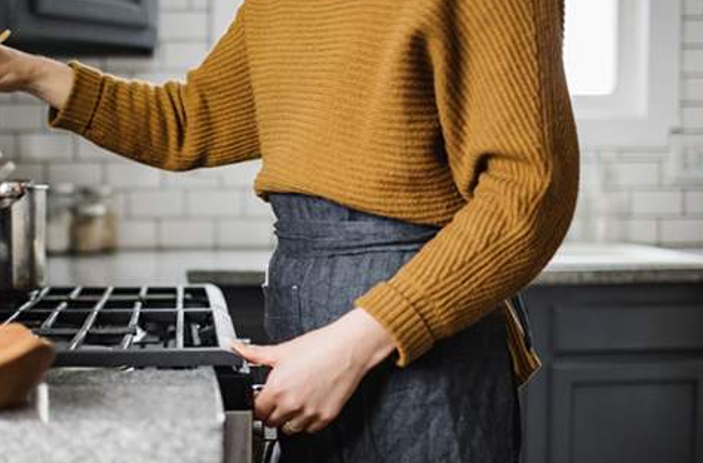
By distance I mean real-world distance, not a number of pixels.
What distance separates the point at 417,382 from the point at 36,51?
201 cm

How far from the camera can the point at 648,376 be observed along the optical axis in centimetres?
266

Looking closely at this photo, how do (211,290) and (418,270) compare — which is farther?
(211,290)

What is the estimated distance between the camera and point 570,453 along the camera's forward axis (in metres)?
2.65

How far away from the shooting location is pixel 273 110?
1.42 metres

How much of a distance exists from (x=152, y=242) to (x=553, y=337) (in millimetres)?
1150

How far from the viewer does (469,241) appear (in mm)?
1199

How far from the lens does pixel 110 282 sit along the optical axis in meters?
2.33

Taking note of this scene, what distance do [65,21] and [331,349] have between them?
5.57ft

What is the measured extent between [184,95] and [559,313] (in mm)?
1258

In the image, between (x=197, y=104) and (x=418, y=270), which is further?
(x=197, y=104)

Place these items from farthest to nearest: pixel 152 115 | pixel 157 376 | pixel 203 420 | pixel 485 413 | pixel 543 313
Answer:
pixel 543 313 → pixel 152 115 → pixel 485 413 → pixel 157 376 → pixel 203 420

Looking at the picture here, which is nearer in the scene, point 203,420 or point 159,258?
point 203,420

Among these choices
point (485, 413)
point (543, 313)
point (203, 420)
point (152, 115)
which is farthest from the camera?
point (543, 313)

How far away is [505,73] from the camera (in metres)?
1.21

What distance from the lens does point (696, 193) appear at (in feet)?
11.1

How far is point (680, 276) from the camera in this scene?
8.64ft

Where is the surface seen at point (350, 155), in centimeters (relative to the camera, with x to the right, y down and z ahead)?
(0, -9, 131)

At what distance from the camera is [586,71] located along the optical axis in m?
3.43

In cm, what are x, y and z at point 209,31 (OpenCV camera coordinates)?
(-39, -54, 316)

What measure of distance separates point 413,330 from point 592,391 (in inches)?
61.5

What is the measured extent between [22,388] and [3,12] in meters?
1.82

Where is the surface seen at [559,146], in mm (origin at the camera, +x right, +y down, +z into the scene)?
(215, -88, 1226)
